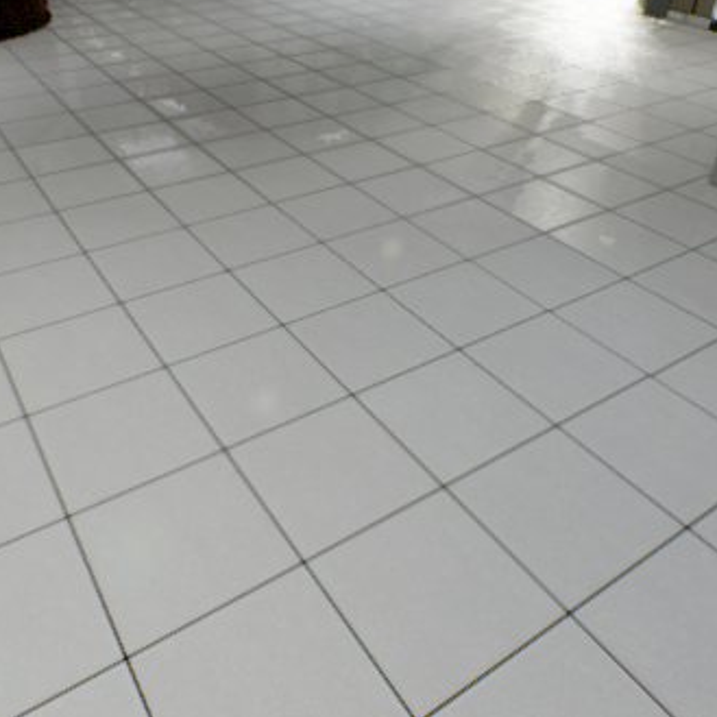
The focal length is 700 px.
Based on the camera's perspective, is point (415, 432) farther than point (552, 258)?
No

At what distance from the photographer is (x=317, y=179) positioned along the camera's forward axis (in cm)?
394

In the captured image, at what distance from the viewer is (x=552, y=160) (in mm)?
4267

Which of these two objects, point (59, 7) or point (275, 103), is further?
point (59, 7)

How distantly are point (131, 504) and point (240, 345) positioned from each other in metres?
0.82

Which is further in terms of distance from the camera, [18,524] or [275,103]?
[275,103]

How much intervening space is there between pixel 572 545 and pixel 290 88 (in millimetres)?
4305

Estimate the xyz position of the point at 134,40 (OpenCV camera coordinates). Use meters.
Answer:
(-2.11, -2.99, 6.27)

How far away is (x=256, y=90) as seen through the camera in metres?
5.19

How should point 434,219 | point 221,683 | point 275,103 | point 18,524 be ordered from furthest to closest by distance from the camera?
1. point 275,103
2. point 434,219
3. point 18,524
4. point 221,683

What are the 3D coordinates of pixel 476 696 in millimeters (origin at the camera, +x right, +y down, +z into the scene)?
(271, 783, 1696)

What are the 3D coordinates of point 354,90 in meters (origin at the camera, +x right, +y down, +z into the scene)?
(-0.04, -2.08, 5.25)

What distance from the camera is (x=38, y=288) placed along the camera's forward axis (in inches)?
117

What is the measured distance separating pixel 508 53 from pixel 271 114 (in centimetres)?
267

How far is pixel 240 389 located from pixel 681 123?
3978mm

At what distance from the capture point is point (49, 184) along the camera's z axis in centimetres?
379

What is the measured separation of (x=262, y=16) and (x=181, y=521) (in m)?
6.60

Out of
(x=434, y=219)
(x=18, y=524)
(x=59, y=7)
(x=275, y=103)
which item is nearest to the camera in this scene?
(x=18, y=524)

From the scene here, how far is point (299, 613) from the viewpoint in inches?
72.4

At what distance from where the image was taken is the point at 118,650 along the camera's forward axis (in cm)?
174

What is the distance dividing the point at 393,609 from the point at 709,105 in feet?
16.0

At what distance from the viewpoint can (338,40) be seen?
21.2 feet

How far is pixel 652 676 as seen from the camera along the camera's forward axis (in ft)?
5.75
